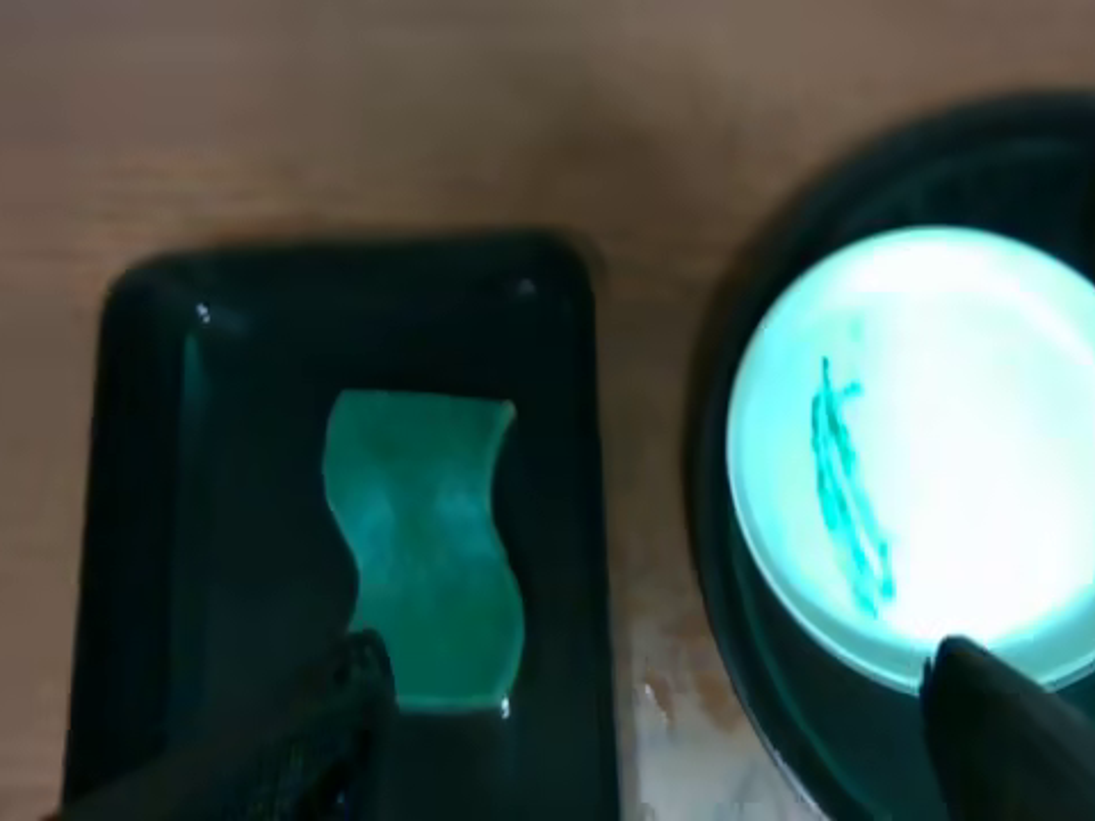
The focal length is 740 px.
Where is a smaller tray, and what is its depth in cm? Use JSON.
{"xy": [153, 457], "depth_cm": 29.7}
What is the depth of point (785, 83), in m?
0.353
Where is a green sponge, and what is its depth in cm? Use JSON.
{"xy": [427, 548], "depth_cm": 27.8}
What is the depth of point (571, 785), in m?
0.287
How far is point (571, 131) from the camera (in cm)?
34.5
